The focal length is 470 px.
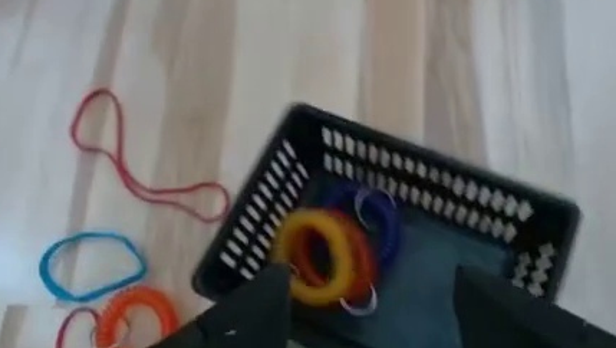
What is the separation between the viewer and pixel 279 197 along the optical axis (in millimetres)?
264

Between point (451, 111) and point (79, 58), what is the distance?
0.272 metres

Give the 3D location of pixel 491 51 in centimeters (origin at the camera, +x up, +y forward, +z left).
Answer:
(7.9, 29.8, -11.9)

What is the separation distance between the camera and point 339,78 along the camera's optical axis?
0.312 metres

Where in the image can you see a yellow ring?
(320,261)

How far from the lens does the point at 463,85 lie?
29.4cm

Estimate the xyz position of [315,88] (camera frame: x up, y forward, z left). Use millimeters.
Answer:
(56, 313, -5)

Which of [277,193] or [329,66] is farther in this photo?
[329,66]

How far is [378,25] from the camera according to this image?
32.0 cm

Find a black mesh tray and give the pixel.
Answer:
[389,266]

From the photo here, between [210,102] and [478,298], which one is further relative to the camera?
[210,102]

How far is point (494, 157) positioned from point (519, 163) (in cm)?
1.4

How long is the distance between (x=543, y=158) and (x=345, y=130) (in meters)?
0.123

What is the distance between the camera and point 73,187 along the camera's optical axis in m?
0.323

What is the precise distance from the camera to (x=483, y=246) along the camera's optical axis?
259mm

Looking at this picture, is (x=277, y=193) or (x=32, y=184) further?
(x=32, y=184)

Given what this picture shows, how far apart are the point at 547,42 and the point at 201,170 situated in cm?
23.7

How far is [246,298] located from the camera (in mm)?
84

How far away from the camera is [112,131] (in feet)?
1.088
